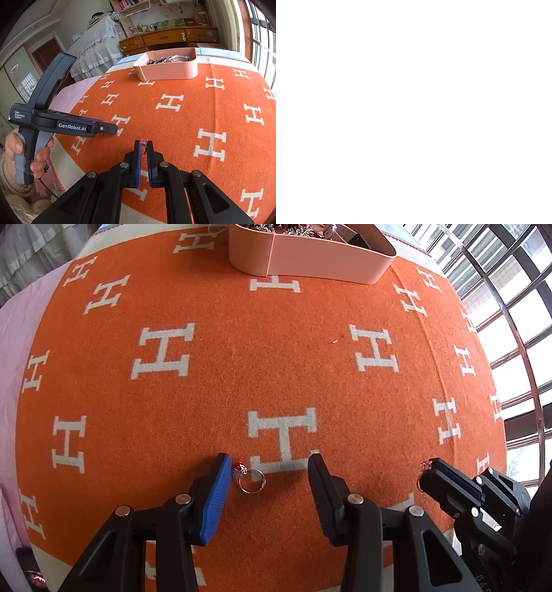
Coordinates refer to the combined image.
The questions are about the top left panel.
- depth of the wooden dresser @ (x=169, y=39)
A: 88.9 centimeters
B: 142.6 centimeters
C: 228.6 centimeters
D: 55.5 centimeters
- A: 88.9 centimeters
- Depth reading at the spot at (x=180, y=201)?
A: 3.8 centimeters
B: 7.2 centimeters
- A: 3.8 centimeters
- Give an estimate of the distance between the spot at (x=224, y=69) and the wooden dresser @ (x=169, y=39).
A: 52.8 centimeters
B: 98.9 centimeters
- B: 98.9 centimeters
